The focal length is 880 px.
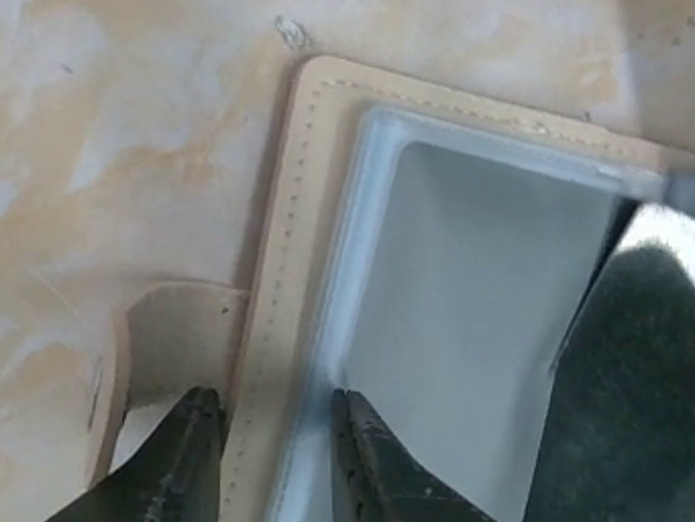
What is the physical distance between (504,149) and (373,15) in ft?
0.109

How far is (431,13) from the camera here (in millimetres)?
153

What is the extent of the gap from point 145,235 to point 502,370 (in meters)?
0.071

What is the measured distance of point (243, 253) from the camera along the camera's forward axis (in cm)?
14.9

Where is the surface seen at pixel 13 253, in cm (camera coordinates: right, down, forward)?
(-5.3, -0.1, 13.6)

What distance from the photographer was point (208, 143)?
144mm

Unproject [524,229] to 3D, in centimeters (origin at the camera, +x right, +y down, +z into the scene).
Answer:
(3.2, -0.6, 16.4)

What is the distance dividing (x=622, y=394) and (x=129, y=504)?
110mm

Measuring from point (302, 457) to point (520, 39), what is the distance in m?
0.083

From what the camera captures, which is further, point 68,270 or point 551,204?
point 551,204

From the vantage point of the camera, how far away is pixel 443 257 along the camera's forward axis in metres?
0.159

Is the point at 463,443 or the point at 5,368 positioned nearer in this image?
the point at 5,368

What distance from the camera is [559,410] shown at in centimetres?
17.2

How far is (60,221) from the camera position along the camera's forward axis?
138 millimetres

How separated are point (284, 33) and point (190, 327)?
5.1 cm

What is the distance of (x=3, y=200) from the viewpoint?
0.134 metres

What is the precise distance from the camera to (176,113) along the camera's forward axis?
141mm

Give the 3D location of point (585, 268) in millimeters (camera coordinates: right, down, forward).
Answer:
(44, 2, 169)

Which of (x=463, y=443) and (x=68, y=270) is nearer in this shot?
(x=68, y=270)

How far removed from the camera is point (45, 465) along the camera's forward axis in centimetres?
14.4
